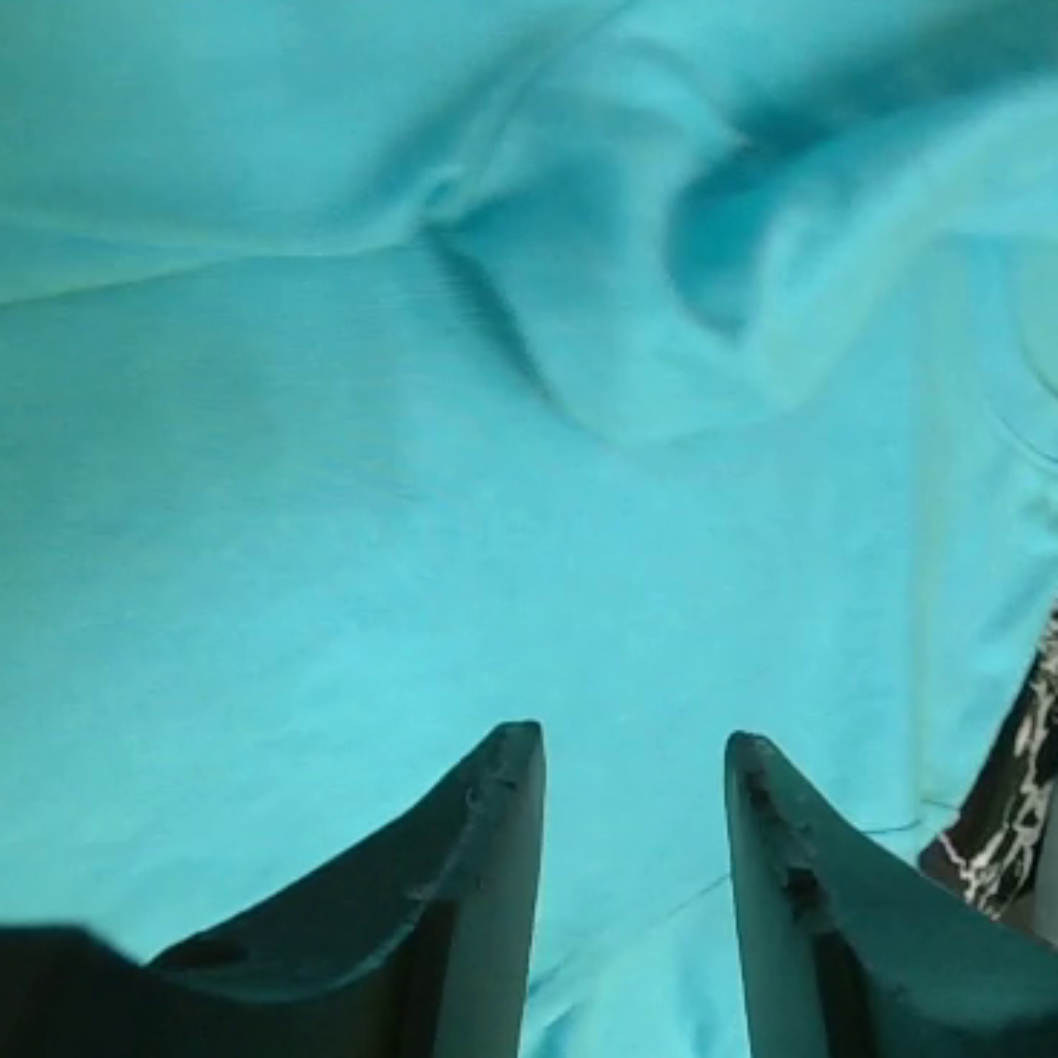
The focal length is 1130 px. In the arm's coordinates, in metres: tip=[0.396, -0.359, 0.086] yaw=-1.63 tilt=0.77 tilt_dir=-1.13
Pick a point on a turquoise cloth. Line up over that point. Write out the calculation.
Turquoise cloth: at (309, 343)
Spot straight below the gripper: (382, 567)
Gap right in the image ≈ -0.008 m
Gap up in the image ≈ 0.042 m
Image right, in the arm's axes = (cos(yaw), sin(yaw)) = (cos(-1.63), sin(-1.63)) = (-0.059, -0.998)
Image up, in the arm's axes = (-sin(yaw), cos(yaw)) = (0.998, -0.059)
Move = gap right × image right + gap up × image up = -0.008 × (-0.059, -0.998) + 0.042 × (0.998, -0.059) = (0.042, 0.006) m
New position = tip + move = (0.396, -0.359) + (0.042, 0.006) = (0.438, -0.353) m
Distance to move = √(0.042² + 0.006²) = 0.042 m
Lined up already (within 0.02 m)? 0.042 ≥ 0.02, so no
